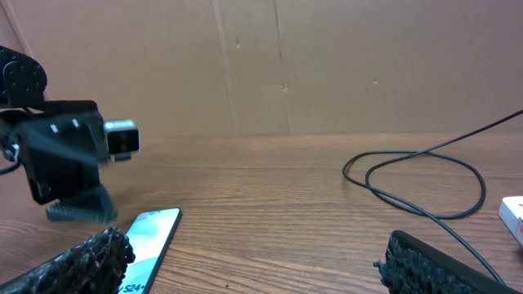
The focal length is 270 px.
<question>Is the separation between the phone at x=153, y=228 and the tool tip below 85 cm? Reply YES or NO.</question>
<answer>YES</answer>
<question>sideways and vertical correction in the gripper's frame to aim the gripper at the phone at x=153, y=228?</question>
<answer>16.1 cm left, 20.6 cm down</answer>
